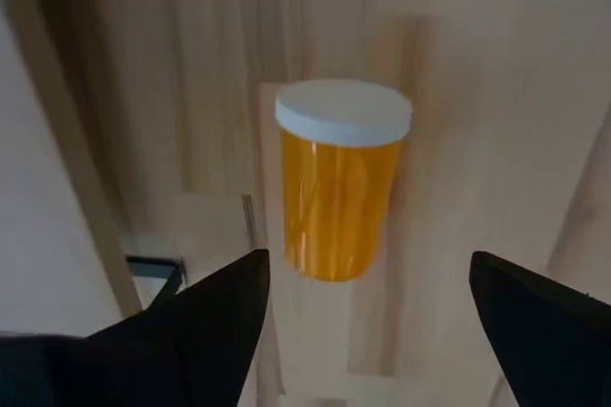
How far away from the fingertips is the tipped bottle at (338, 181)? Round it.
Something like 1 inch.
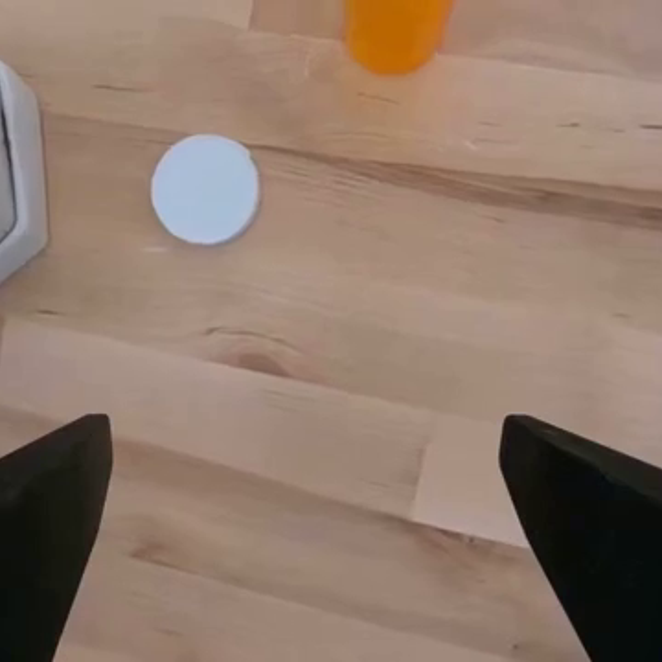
How far away from the fingertips is the loose white cap at (205, 188)? Round it.
Something like 6 inches.
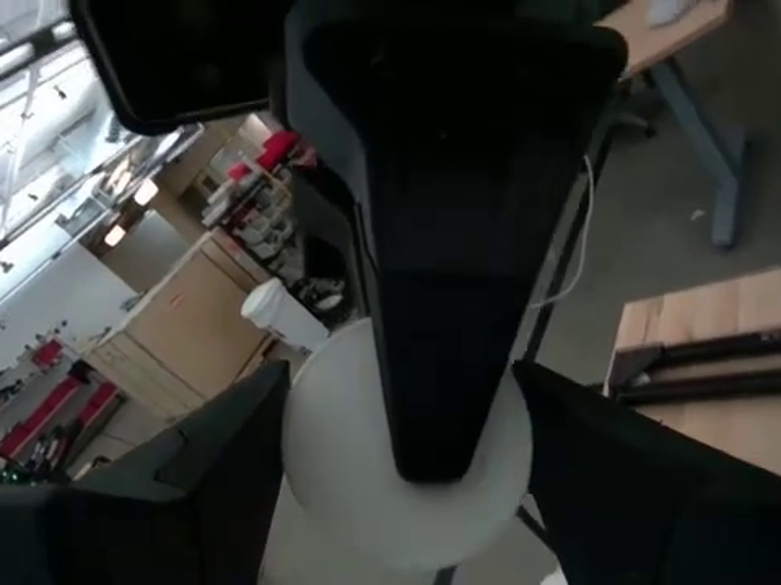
How far away from the fingertips is the white-capped medicine bottle at (339, 449)? Round it.
Something like 1 inch.
